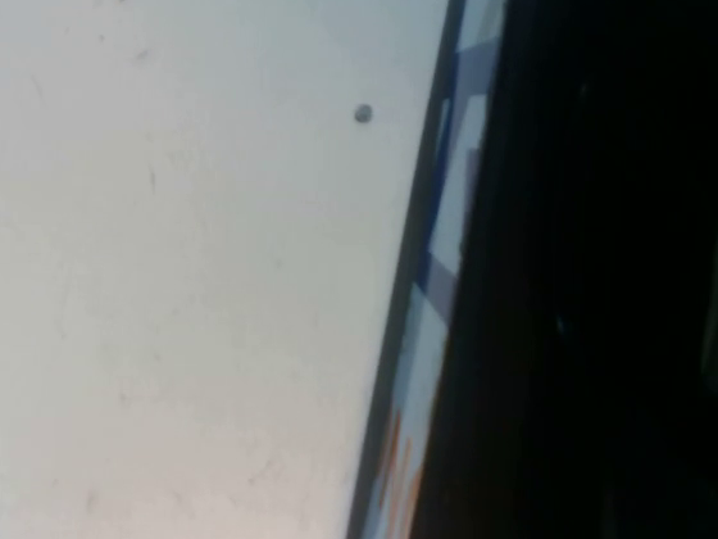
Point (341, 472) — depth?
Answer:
It's 157 millimetres away.
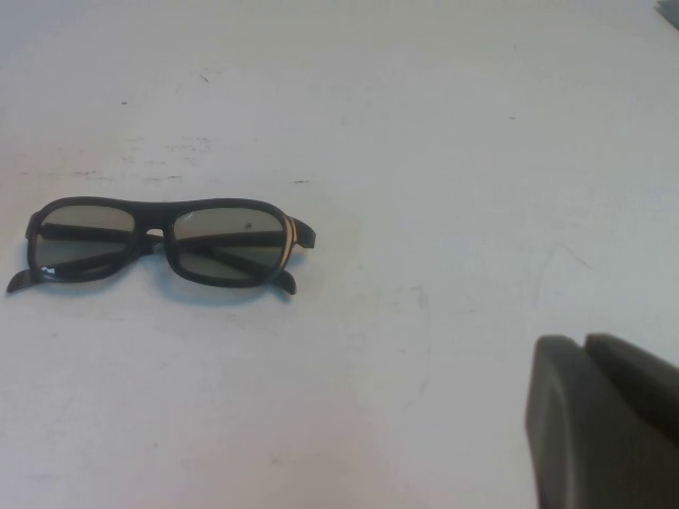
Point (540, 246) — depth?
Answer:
It's 343 millimetres away.
